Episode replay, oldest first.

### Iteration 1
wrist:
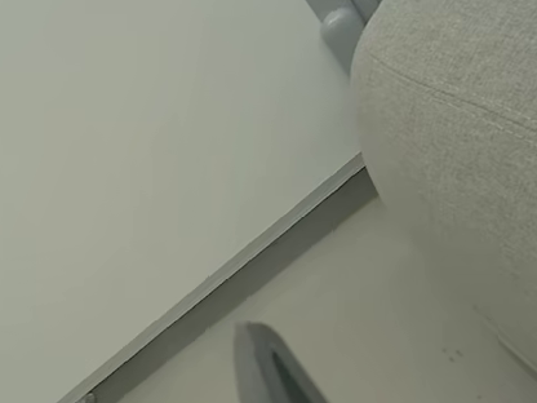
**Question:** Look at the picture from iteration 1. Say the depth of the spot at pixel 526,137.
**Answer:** 32.9 centimetres


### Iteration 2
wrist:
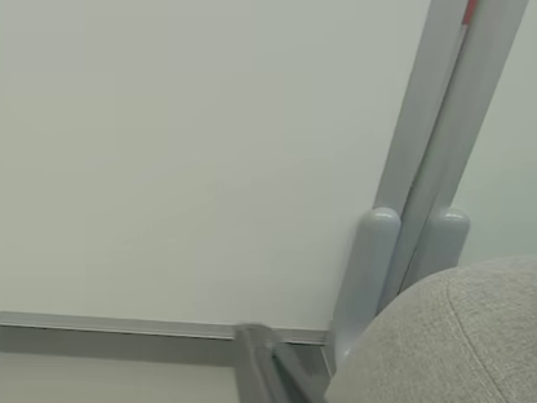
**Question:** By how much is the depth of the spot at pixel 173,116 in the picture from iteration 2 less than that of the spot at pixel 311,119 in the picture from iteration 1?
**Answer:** 17.1 centimetres

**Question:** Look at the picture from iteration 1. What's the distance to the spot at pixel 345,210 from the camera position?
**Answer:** 88.3 centimetres

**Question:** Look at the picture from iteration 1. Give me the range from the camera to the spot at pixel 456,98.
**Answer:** 37.4 centimetres

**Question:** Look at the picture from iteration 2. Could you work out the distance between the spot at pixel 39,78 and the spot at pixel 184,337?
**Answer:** 39.0 centimetres

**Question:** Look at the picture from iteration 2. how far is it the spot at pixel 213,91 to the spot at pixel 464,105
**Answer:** 22.8 centimetres

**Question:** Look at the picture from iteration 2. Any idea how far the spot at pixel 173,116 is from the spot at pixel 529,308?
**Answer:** 35.5 centimetres

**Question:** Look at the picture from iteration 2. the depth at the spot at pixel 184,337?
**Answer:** 81.1 centimetres

